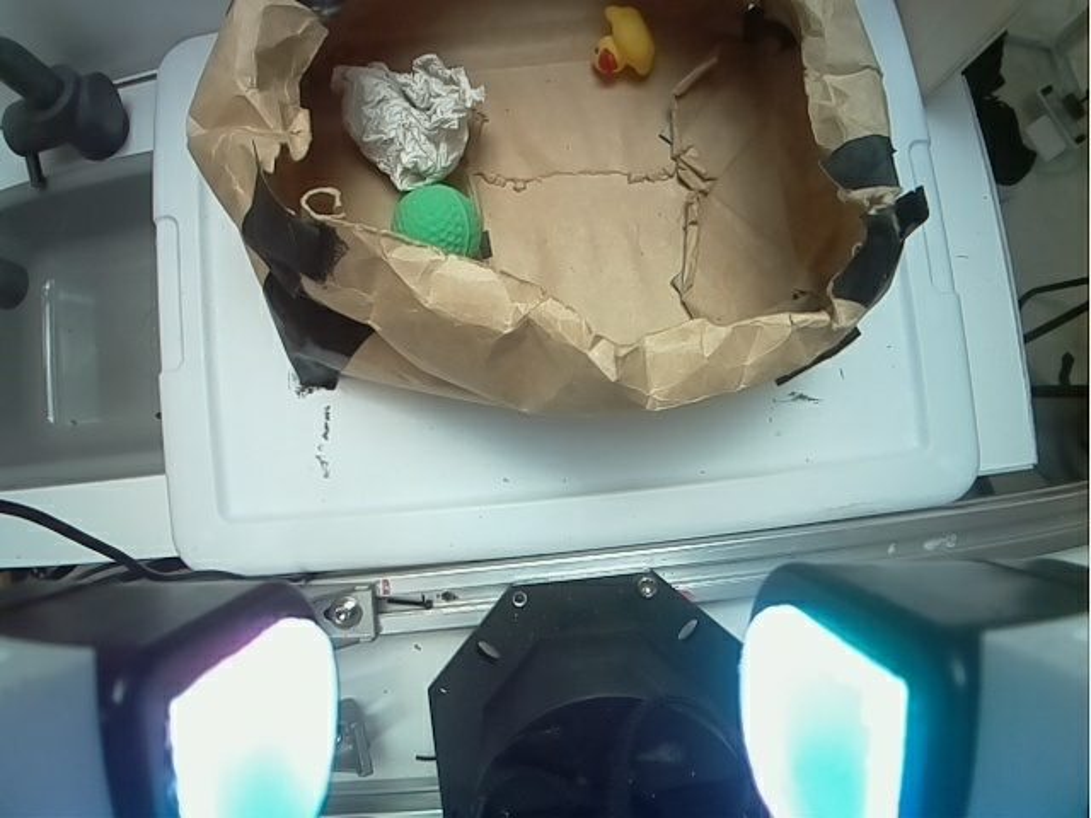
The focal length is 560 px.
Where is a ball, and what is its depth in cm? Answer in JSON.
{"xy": [435, 217], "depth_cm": 24.6}
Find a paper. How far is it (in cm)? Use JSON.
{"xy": [409, 116], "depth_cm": 24.9}
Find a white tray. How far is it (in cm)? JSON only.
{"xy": [561, 478], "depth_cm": 28.6}
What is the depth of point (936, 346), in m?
0.29
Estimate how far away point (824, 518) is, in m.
0.29
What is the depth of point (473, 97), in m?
0.25
